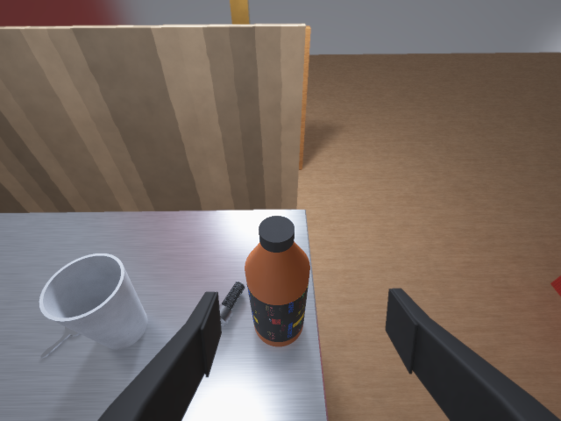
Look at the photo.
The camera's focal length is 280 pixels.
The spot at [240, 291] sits 362 mm from the camera.
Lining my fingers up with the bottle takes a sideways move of 13 mm to the left.
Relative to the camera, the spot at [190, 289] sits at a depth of 383 mm.
